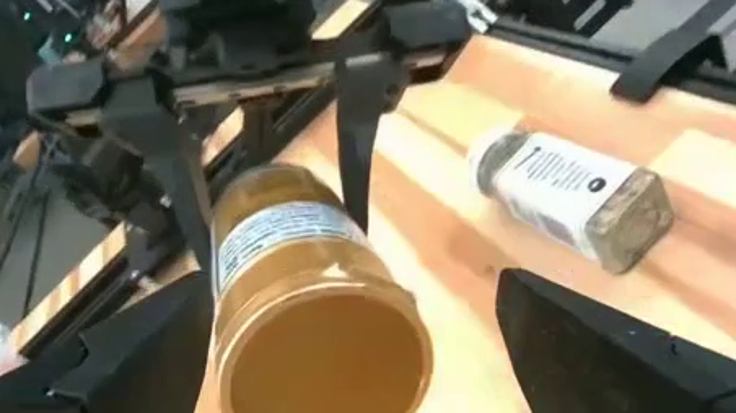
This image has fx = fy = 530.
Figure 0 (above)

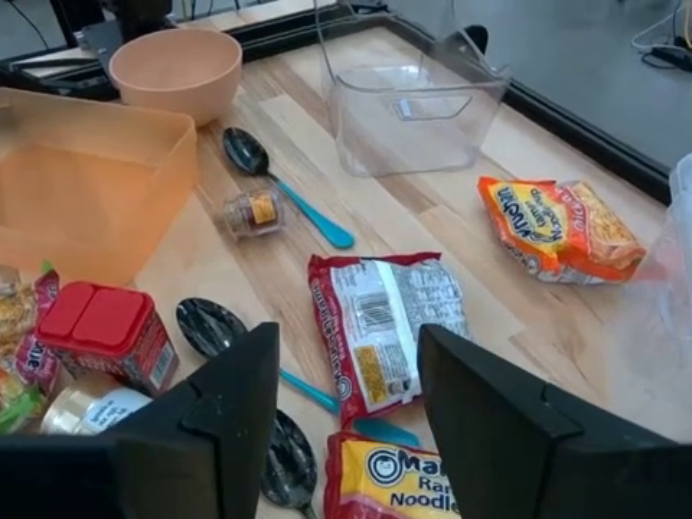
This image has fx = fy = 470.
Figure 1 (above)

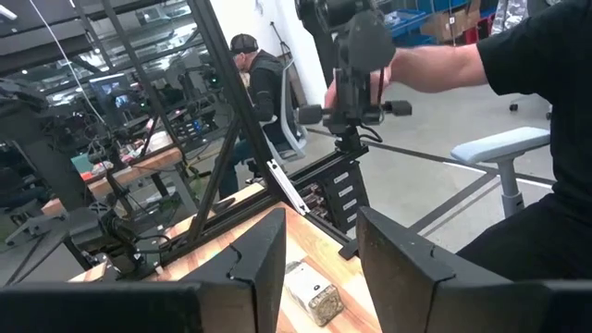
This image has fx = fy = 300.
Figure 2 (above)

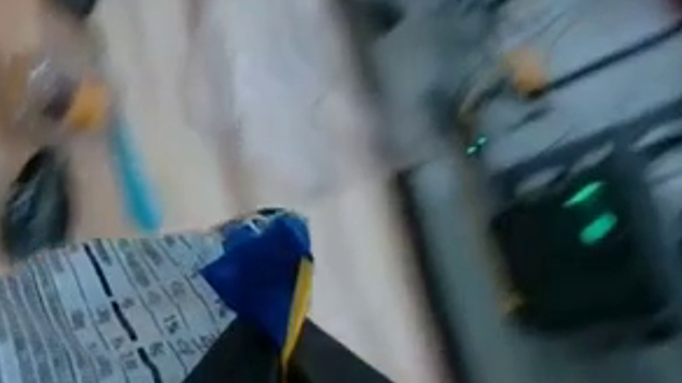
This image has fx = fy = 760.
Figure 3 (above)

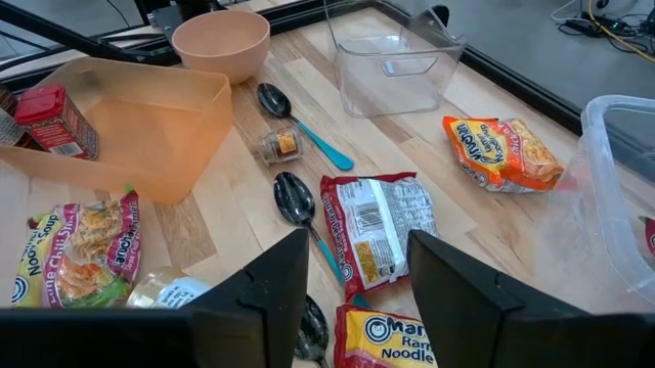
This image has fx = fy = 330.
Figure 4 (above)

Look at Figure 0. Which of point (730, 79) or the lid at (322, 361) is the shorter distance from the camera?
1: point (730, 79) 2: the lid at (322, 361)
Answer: 2
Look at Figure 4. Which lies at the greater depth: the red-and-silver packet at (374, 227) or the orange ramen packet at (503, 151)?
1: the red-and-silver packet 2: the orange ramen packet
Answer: 2
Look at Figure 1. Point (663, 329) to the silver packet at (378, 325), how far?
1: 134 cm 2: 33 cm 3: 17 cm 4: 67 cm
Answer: 3
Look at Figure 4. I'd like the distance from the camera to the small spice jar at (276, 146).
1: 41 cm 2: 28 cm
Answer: 1
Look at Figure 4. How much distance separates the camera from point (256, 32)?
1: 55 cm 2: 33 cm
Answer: 1
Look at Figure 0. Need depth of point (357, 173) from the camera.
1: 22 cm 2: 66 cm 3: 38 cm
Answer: 1
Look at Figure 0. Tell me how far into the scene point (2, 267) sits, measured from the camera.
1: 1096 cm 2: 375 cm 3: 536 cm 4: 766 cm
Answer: 2
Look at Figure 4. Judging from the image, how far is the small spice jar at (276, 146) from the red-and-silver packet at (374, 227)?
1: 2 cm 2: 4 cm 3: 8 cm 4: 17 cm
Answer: 4
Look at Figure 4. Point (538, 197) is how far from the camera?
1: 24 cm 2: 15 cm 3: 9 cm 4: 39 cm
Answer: 4
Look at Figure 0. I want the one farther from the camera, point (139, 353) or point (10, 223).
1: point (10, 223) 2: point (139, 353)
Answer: 1
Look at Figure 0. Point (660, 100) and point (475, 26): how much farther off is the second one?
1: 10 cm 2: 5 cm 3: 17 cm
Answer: 3
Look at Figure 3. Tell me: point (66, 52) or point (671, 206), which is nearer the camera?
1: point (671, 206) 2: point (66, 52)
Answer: 2
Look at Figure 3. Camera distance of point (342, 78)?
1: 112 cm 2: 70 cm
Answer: 2
